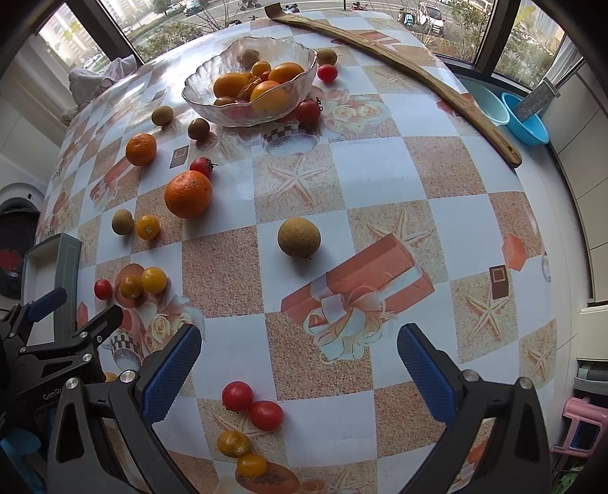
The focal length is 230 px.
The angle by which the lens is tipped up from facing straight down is 16°.
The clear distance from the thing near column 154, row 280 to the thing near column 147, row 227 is 3 centimeters.
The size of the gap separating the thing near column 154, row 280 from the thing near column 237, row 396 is 9 centimeters.
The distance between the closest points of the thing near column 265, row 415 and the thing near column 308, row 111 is 21 centimeters.
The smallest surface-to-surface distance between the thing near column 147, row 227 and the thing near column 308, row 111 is 15 centimeters.
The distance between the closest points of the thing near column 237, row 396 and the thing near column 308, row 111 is 21 centimeters.
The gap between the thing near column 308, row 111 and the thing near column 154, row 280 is 17 centimeters.
